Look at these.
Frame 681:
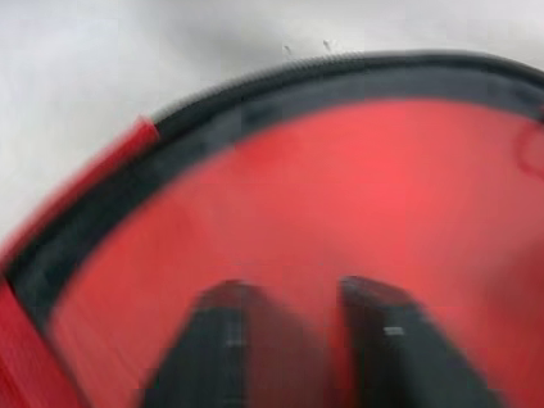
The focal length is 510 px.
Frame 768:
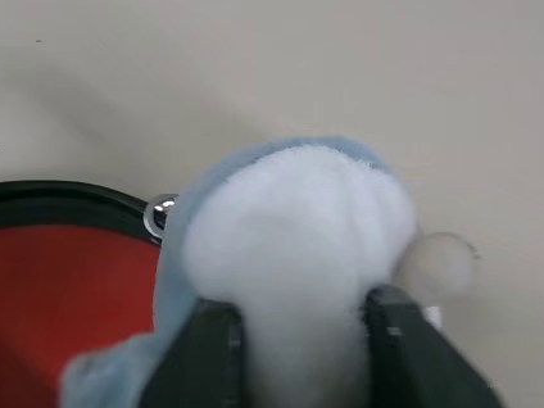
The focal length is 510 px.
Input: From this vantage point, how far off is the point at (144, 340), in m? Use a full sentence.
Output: The camera sees the point at (144, 340) at a depth of 0.091 m.
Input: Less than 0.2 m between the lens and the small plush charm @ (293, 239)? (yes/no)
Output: yes
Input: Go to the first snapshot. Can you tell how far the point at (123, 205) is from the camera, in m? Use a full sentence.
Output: From the look of it, the point at (123, 205) is 0.109 m from the camera.
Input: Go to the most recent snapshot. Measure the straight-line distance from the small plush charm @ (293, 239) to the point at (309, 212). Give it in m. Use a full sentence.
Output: A string stretched from the small plush charm @ (293, 239) to the point at (309, 212) would measure 0.006 m.
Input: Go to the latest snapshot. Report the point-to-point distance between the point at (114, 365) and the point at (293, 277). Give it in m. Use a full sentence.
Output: The point at (114, 365) and the point at (293, 277) are 0.037 m apart.
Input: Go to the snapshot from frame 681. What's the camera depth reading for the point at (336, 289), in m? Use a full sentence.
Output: Looking through the camera, the point at (336, 289) is about 0.107 m away.
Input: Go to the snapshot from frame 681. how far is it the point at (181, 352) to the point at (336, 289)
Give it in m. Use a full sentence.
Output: A string stretched from the point at (181, 352) to the point at (336, 289) would measure 0.045 m.
